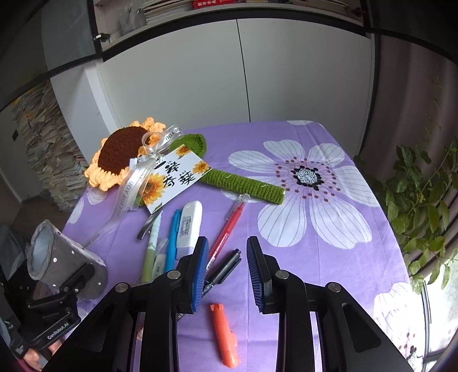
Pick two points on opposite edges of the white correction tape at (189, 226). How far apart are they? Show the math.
Actual span ≈ 2.6 cm
Edge pixels: (178, 228), (199, 231)
Apparent span = sqrt((199 - 178)^2 + (231 - 228)^2) = 21 px
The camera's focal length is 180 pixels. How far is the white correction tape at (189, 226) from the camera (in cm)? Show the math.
Depth = focal length * actual span / apparent span = 180 * 2.6 / 21 = 22.3 cm
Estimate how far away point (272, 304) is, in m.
0.067
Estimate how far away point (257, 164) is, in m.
0.295
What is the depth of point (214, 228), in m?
0.217
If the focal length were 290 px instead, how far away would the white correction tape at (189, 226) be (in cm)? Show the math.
Depth = focal length * actual span / apparent span = 290 * 2.6 / 21 = 35.9 cm
